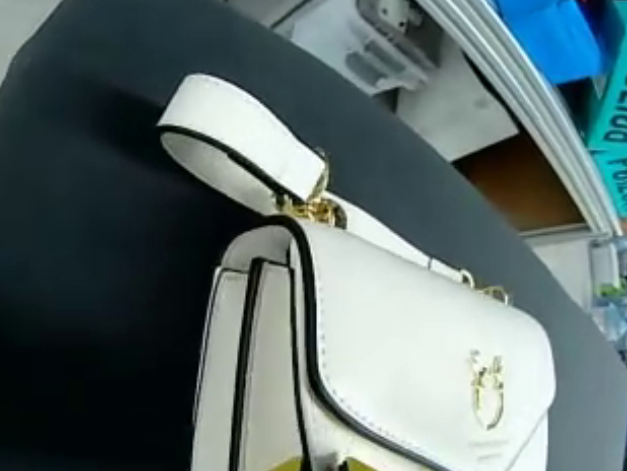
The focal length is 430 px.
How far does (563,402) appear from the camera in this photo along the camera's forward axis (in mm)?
392

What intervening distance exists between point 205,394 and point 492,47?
2.036 ft

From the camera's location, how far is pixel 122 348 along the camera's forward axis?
126mm

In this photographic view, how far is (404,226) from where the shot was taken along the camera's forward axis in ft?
0.787

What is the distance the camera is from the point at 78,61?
0.134m

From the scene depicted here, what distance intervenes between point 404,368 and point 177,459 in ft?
0.273

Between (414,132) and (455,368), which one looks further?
(414,132)

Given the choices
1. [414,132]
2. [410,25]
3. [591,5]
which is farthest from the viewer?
[410,25]

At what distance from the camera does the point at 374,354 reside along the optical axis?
0.116 metres

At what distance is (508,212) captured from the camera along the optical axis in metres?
1.278

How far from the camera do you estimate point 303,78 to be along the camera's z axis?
210 mm

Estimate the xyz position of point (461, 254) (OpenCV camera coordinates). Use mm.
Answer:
(100, 11, 278)

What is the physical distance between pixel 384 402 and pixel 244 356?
0.045 metres

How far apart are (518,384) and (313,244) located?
116mm

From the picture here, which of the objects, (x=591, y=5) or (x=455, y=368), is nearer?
(x=455, y=368)

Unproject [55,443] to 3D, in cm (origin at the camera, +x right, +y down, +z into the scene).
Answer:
(-8.0, 6.0, 10.3)

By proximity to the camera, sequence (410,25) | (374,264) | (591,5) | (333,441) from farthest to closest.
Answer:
(410,25), (591,5), (374,264), (333,441)

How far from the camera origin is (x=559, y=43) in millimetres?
523

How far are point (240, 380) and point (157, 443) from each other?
0.127 ft

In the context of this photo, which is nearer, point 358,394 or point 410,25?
point 358,394

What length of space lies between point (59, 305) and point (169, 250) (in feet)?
0.143

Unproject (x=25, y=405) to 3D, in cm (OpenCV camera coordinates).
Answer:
(-8.8, 4.6, 10.0)

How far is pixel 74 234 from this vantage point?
124 millimetres
